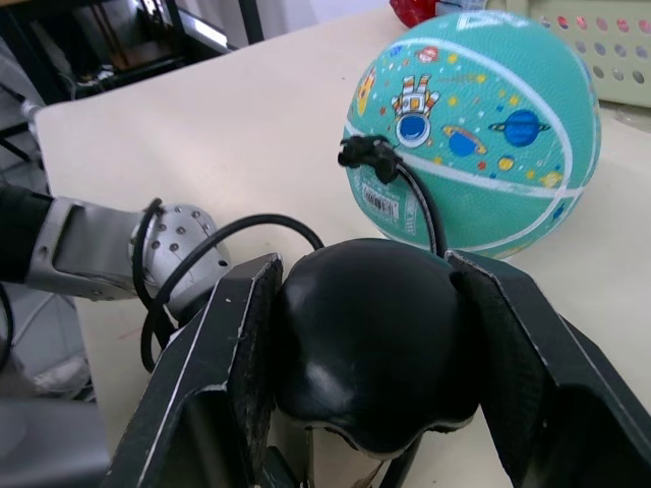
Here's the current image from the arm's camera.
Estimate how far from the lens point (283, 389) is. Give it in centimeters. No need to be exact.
7 centimeters
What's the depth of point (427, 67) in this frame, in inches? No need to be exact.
8 inches
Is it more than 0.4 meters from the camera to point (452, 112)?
no
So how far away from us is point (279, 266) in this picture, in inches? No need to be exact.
4 inches
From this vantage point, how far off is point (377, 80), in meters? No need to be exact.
0.22 meters
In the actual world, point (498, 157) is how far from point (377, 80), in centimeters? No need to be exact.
8 centimeters
